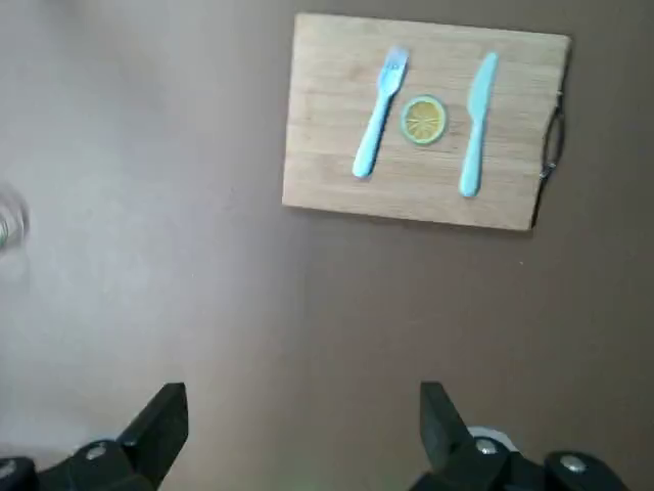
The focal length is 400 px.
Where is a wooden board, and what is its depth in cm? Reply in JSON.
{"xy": [339, 51], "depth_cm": 49.8}
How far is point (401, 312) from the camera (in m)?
0.575
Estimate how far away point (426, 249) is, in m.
0.552
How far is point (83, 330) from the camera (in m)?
0.622
